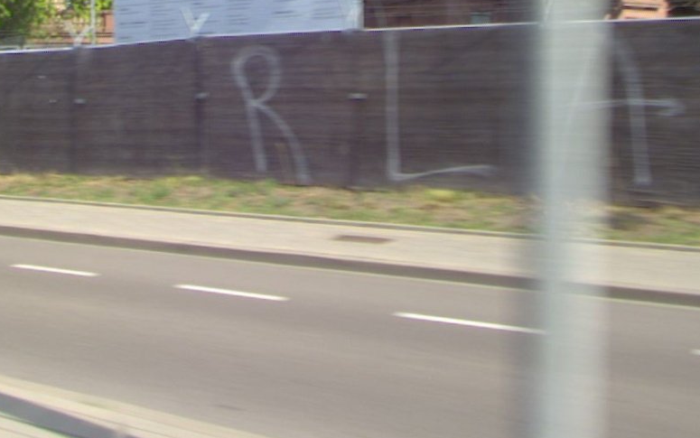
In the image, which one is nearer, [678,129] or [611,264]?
[611,264]

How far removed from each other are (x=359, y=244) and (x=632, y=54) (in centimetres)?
392

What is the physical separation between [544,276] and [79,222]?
557 centimetres

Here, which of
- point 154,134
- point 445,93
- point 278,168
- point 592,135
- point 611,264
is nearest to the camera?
point 592,135

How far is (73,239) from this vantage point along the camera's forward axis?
10000 mm

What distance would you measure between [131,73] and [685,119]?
25.7 feet

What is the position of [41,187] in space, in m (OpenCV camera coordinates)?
(-4.78, -0.45, 13.32)

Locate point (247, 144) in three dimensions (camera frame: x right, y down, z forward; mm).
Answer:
(-1499, -1034, 12678)

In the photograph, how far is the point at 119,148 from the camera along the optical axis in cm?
1369

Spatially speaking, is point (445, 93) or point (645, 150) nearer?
point (645, 150)

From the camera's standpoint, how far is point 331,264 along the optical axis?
8.58 metres

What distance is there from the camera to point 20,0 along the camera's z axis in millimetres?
29882

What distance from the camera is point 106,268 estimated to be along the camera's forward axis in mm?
8174

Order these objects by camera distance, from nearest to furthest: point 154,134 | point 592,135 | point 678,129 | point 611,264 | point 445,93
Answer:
point 592,135, point 611,264, point 678,129, point 445,93, point 154,134

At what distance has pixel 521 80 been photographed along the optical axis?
35.9 ft

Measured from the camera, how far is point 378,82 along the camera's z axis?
11.7m

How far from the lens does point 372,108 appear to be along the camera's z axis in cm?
1176

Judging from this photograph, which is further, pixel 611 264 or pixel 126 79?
pixel 126 79

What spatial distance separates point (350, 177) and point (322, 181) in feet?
1.37

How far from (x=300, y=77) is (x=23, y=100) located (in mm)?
5388

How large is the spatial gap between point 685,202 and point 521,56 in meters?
2.41

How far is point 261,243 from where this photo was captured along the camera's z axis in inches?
366

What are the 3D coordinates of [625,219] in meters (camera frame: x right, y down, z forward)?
(2.90, -0.01, 9.90)
